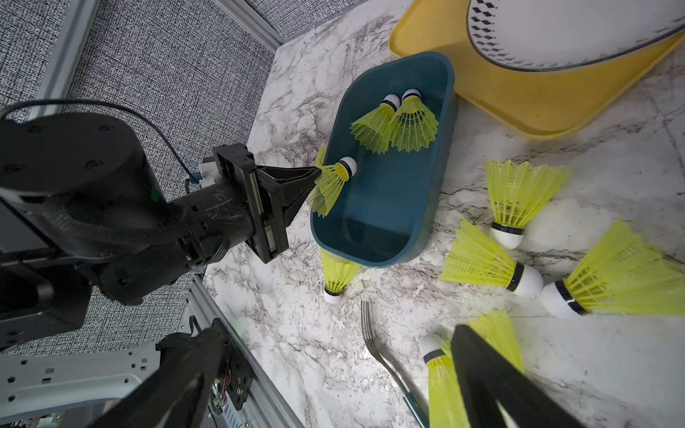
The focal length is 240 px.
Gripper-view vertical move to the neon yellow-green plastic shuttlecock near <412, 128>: Up
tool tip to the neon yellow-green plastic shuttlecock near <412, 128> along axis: 0.273 metres
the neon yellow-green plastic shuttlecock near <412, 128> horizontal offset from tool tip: Right: 0.104 metres
